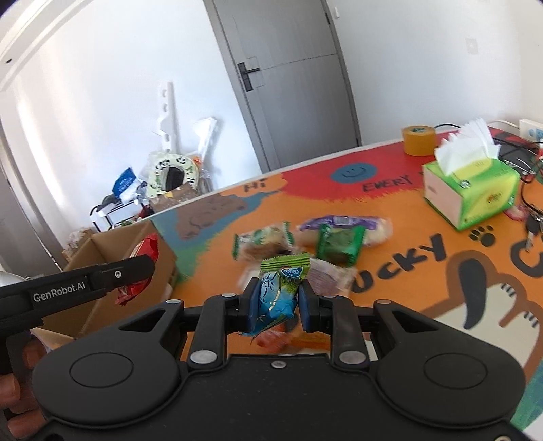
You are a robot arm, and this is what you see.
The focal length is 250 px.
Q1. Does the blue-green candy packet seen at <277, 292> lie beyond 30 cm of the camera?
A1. Nope.

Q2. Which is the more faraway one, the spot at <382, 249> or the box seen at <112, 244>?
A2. box seen at <112, 244>

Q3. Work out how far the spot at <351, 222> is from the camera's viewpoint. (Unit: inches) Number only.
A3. 11.9

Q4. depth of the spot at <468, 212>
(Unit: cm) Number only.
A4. 25.2

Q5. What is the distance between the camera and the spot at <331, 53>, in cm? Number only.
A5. 158.3

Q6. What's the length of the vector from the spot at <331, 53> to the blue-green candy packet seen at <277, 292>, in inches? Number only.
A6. 79.5

